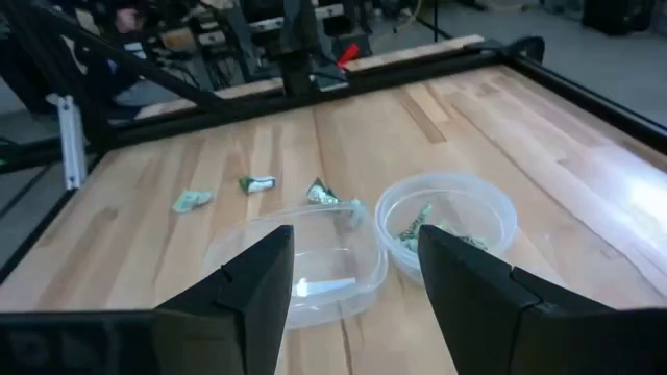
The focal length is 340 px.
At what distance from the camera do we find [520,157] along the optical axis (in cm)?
38.3

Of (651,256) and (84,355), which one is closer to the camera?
(84,355)

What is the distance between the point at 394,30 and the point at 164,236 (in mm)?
3247

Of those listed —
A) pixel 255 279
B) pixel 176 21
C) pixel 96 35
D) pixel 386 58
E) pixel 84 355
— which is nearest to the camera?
pixel 84 355

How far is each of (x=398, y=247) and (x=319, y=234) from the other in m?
0.112

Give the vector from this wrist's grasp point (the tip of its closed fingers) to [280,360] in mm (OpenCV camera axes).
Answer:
(-47, 110, 140)

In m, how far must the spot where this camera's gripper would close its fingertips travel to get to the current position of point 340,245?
0.221

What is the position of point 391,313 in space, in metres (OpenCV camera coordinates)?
(0.047, 0.097, 0.262)

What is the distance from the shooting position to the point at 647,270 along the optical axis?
0.834ft

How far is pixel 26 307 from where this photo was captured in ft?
1.093

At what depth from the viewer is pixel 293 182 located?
0.424 metres

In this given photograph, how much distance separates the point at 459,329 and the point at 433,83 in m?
0.555

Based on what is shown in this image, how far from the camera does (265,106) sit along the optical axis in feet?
1.916

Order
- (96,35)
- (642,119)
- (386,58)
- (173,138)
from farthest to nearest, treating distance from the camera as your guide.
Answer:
1. (386,58)
2. (173,138)
3. (96,35)
4. (642,119)

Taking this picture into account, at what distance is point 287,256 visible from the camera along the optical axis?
0.299 feet

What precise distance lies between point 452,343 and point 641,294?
0.817ft

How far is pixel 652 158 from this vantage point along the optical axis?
1.122ft

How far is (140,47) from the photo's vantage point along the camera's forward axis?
4.920 feet

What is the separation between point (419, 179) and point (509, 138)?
19.0cm

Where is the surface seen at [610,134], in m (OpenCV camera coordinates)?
(0.318, -0.059, 0.383)

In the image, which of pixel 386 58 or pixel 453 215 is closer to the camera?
pixel 453 215

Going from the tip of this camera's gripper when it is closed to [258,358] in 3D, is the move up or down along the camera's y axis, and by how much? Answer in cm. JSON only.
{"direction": "down", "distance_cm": 1.7}

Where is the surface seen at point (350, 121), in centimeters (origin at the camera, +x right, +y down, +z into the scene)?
(3.0, -10.0, 52.1)

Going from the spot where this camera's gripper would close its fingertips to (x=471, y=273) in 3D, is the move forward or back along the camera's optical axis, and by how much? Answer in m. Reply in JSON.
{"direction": "back", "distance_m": 0.034}

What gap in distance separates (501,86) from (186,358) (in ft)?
1.916

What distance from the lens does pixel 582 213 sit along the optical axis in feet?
1.002

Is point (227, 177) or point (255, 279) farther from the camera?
point (227, 177)
